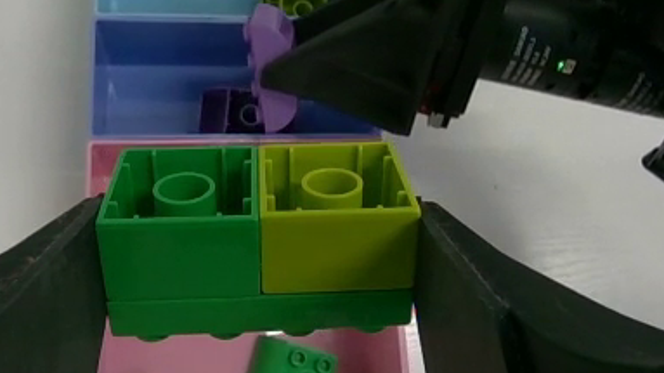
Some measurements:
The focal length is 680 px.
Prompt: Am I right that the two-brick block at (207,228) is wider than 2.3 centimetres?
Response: yes

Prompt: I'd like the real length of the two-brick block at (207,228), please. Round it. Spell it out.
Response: six centimetres

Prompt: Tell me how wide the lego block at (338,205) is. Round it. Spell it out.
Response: three centimetres

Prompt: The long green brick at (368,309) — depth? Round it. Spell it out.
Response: fourteen centimetres

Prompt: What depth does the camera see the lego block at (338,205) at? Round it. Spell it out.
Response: fourteen centimetres

